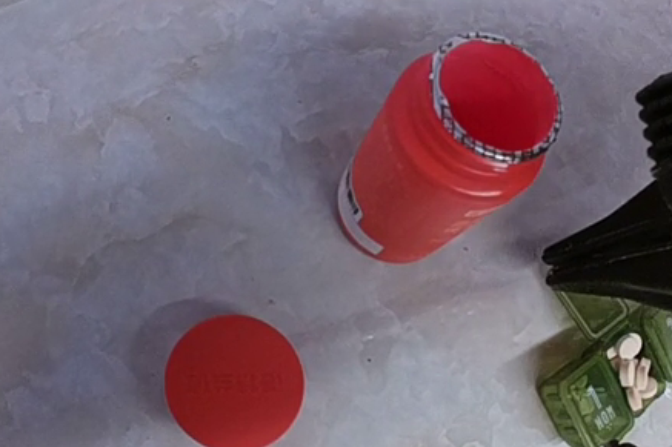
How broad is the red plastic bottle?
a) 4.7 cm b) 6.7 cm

a

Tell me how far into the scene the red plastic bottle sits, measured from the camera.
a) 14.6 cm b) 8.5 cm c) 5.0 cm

a

